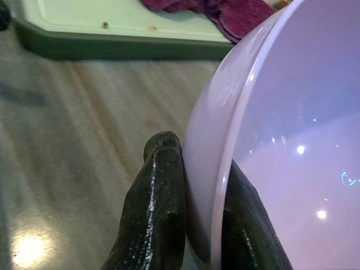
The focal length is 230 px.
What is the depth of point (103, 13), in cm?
24.0
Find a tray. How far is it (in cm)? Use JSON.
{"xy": [113, 33], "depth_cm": 22.5}
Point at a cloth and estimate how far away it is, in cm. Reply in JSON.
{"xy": [225, 10], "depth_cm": 30.0}
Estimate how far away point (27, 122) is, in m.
0.173
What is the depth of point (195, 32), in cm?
27.4
